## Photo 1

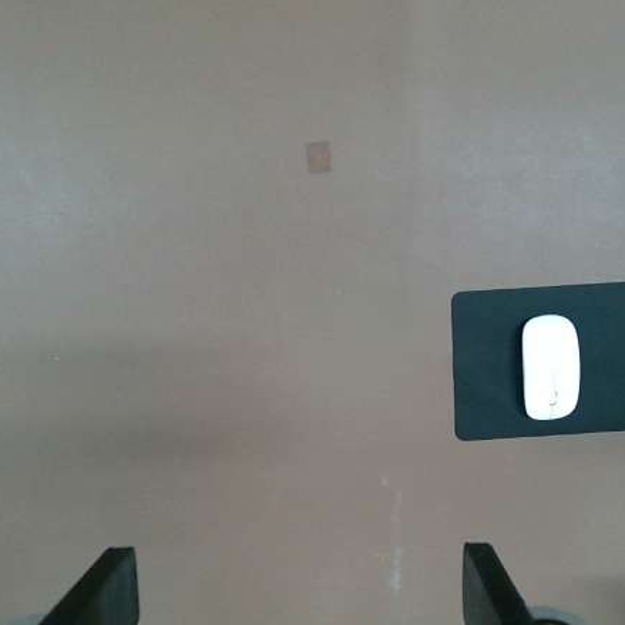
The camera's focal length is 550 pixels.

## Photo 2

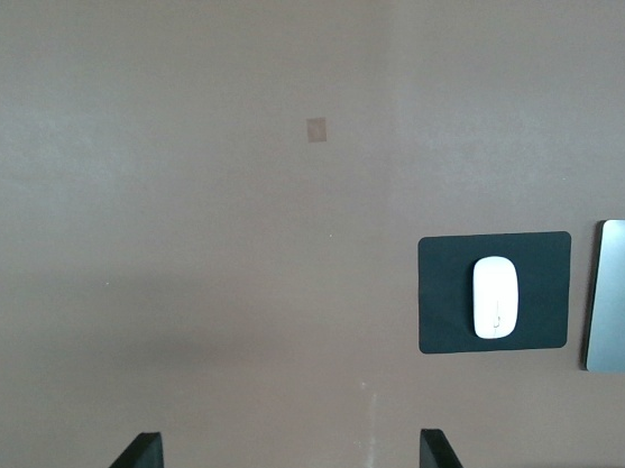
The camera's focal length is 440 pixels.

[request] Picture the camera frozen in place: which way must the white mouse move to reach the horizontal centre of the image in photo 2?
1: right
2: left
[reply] 2
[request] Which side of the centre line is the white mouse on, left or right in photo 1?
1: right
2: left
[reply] 1
